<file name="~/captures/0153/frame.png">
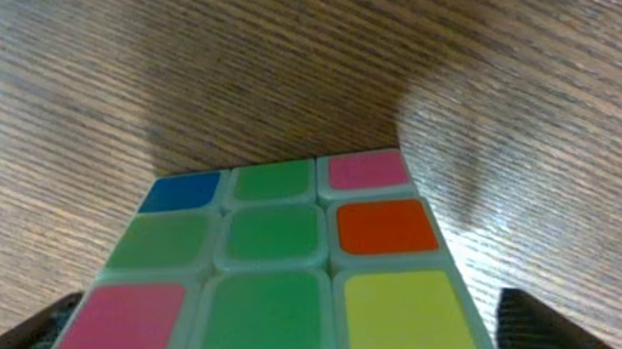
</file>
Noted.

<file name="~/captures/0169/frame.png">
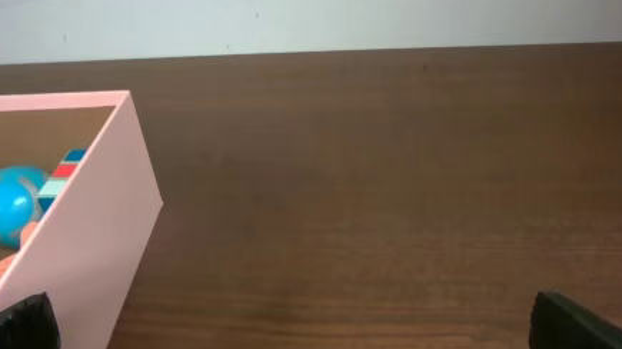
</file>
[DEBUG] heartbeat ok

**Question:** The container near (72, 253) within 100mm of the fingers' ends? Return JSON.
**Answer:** {"answer": false}

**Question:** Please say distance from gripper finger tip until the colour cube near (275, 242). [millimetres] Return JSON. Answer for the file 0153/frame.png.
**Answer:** {"answer_mm": 27}

